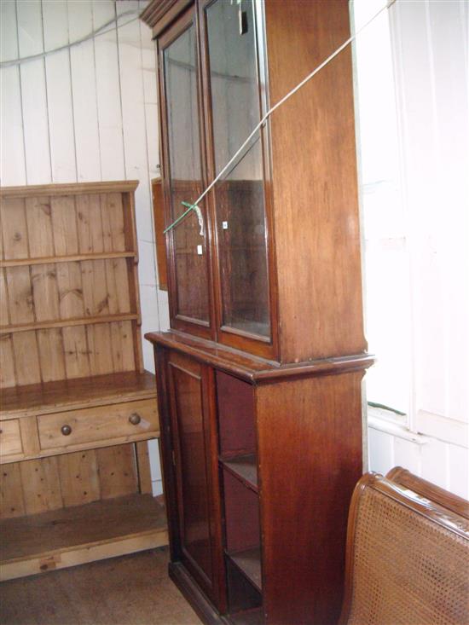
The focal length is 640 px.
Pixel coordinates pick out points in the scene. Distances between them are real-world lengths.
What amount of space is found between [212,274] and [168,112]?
2.15 feet

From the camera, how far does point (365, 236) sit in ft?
6.08

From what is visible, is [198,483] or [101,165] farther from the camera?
[101,165]

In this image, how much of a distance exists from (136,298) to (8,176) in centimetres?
76

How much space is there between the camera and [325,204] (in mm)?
1612

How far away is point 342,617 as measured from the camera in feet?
5.12

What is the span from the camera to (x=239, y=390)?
2.01m

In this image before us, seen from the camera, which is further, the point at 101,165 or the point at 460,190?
the point at 101,165

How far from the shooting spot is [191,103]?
2.04 meters

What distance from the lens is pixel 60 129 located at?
2838mm

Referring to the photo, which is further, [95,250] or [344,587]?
[95,250]

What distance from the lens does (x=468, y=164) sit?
144cm

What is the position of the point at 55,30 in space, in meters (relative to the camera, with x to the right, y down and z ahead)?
(-0.78, -1.23, 2.80)

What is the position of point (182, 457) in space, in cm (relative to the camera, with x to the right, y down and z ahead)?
(-18, 52, 228)

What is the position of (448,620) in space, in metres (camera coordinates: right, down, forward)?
(0.41, 0.59, 1.23)

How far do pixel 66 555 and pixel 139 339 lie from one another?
0.97 m

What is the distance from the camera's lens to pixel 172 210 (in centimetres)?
233

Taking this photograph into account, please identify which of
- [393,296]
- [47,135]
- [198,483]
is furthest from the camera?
[47,135]

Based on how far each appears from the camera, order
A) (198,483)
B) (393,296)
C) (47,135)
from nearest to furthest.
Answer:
1. (393,296)
2. (198,483)
3. (47,135)

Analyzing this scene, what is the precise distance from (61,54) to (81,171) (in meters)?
0.51

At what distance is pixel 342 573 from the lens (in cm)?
173

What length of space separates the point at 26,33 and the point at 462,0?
2003 mm

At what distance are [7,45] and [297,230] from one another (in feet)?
6.12
